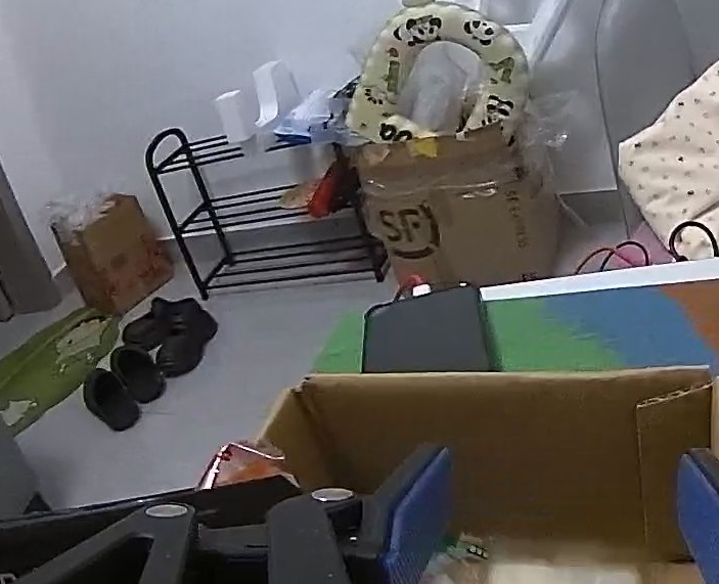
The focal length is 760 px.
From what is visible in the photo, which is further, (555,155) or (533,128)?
(555,155)

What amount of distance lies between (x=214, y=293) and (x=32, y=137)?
37.36 inches

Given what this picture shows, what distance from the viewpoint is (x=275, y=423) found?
0.27 metres

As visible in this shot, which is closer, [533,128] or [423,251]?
[533,128]

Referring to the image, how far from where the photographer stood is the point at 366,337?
0.49 metres

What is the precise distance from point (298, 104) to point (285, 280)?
544 mm

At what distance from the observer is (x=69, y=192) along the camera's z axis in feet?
8.77

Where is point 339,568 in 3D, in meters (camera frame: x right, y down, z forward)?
(-0.003, 0.031, 0.083)

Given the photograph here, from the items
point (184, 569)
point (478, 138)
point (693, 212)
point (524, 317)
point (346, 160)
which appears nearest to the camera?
point (184, 569)

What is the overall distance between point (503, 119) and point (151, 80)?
4.013 ft

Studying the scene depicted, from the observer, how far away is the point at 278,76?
207.2cm

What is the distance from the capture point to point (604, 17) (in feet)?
2.97

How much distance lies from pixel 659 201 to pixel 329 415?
2.359 feet

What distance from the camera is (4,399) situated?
232.0cm

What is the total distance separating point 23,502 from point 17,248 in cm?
139.5

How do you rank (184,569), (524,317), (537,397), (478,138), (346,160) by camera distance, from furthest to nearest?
(346,160)
(478,138)
(524,317)
(537,397)
(184,569)

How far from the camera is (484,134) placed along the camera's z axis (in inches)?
64.93

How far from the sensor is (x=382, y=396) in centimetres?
27.3

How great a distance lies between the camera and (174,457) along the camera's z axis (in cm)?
176.5

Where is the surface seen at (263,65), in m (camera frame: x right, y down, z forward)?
(-0.288, -0.622, 2.080)

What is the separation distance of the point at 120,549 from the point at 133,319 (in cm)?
248.1

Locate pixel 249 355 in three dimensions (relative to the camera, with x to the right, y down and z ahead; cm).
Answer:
(-30.2, 16.8, 205.6)
